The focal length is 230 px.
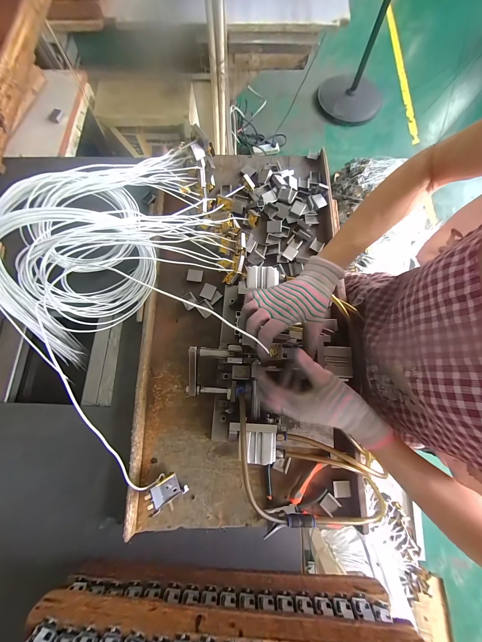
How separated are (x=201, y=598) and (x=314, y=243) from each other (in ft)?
2.119

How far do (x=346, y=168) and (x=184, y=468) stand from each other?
1283mm

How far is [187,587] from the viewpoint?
1.132 ft

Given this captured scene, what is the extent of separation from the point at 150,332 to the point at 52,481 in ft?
1.161

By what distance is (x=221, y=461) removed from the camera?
16.04 inches

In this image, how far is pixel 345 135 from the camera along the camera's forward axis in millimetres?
1590

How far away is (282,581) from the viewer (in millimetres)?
361

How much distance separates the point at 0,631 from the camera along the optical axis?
15.06 inches

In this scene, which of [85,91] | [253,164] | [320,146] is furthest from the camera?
[320,146]

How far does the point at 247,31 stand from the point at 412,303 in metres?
0.909

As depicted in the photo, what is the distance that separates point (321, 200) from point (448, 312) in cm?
40.7

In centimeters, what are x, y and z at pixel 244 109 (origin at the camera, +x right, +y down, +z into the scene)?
(1.9, -124.7, 133.7)

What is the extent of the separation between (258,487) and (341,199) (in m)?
1.170

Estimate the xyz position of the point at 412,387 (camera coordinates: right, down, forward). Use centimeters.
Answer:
(19.0, 7.3, 25.1)

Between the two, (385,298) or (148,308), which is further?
(148,308)

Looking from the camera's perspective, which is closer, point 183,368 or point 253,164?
point 183,368

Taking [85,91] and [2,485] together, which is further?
[85,91]

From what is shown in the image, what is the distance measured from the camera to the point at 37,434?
1.420 feet

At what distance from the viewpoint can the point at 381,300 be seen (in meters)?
0.360

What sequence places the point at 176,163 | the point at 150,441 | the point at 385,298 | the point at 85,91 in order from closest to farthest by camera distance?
the point at 385,298
the point at 150,441
the point at 176,163
the point at 85,91

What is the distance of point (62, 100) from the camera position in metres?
0.668

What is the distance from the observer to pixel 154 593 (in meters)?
0.333

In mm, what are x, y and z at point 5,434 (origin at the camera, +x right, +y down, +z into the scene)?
(-415, 200, 400)
